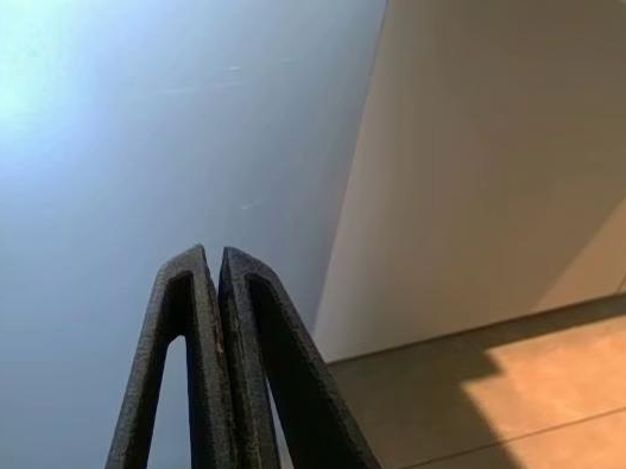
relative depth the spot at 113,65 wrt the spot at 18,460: -0.280 meters
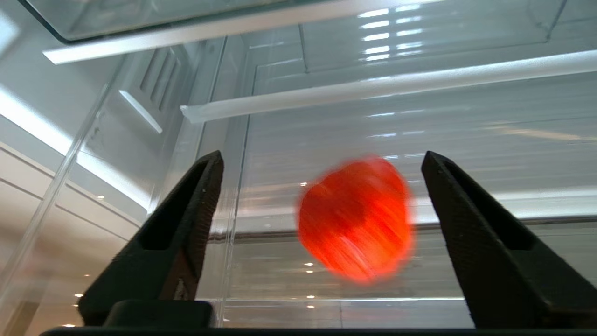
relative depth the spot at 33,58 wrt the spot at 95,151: -0.039 meters
